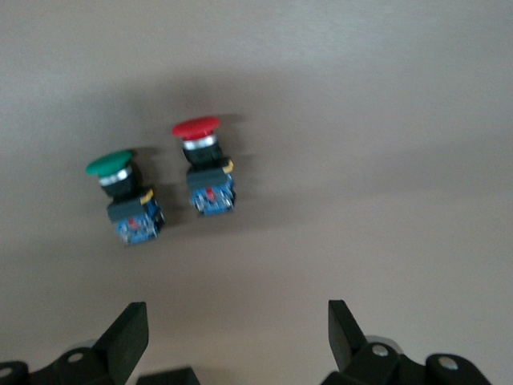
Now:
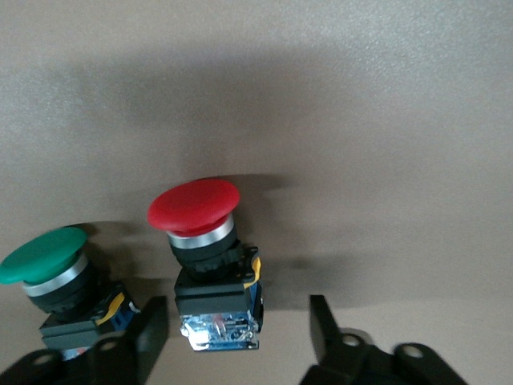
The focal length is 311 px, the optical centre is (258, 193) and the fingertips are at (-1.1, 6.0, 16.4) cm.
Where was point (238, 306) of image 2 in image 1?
[221, 183]
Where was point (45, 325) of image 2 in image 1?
[110, 205]
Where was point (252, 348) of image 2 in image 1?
[230, 211]
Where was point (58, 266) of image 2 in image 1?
[117, 167]
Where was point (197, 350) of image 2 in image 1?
[198, 216]
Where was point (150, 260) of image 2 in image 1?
[167, 171]
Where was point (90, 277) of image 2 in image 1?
[133, 179]
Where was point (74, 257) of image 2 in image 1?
[125, 164]
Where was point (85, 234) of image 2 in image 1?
[131, 153]
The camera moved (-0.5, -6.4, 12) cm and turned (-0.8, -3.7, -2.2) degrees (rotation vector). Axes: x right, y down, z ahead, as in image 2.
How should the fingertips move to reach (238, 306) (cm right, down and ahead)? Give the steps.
Match in image 1: (221, 183)
Lens distortion: small
Corrected for the turn = (221, 183) rotated by (0.8, 3.7, 2.2) degrees = (242, 178)
Shift in y = 178 - 306 = -128 px
Pixels from centre = 178 - 193 = -15 px
Depth = (focal length * move down - pixels from centre * move ahead) / shift = (311 * (-6.4) - (-15) * 12) / (-128) = (-1990.4 - (-180)) / (-128) = -1810.4 / (-128) = 14.1 cm
Right of the camera = (x - centre x) * depth / focal length = (238 - 258) * 14.1 / 311 = -0.9 cm
Down from the camera = (y - centre y) * depth / focal length = (306 - 193) * 14.1 / 311 = 5.1 cm
Offset = (right, down, depth) - fingertips = (-0.9, 5.1, 14.1) - (-1.1, 6.0, 16.4) = (0.2, -0.9, -2.3) cm
Is that point where the fingertips would close? maybe
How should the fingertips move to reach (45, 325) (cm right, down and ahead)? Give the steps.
Match in image 1: (110, 205)
Lens distortion: small
Corrected for the turn = (110, 205) rotated by (0.8, 3.7, 2.2) degrees = (134, 195)
Shift in y = 195 - 325 = -130 px
Pixels from centre = 195 - 193 = 2 px
Depth = (focal length * move down - pixels from centre * move ahead) / shift = (311 * (-6.4) - 2 * 12) / (-130) = (-1990.4 - 24) / (-130) = -2014.4 / (-130) = 15.5 cm
Right of the camera: about -10.8 cm
Down from the camera: about 6.6 cm
Offset = (right, down, depth) - fingertips = (-10.8, 6.6, 15.5) - (-1.1, 6.0, 16.4) = (-9.7, 0.6, -0.9) cm
Is that point where the fingertips would close? no
